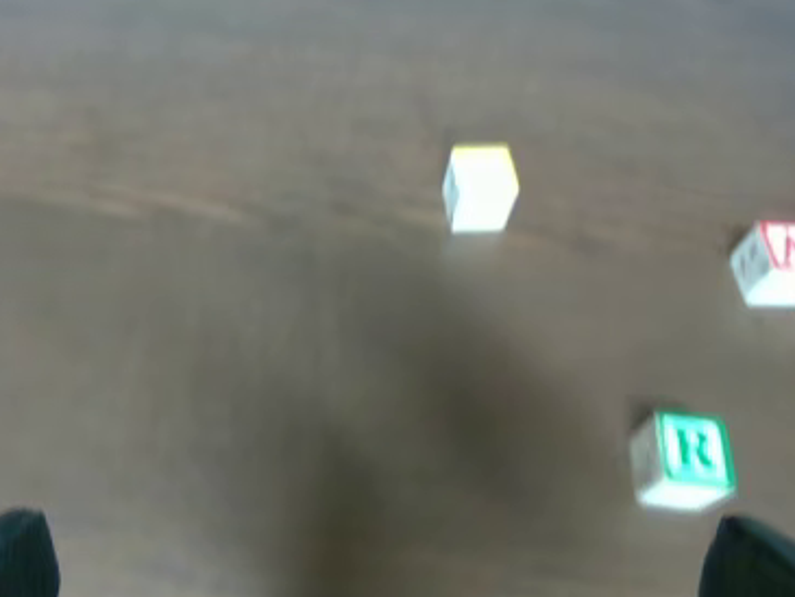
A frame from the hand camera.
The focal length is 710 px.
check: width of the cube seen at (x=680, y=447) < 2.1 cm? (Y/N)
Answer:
N
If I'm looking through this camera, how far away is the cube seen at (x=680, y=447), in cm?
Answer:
28.6 cm
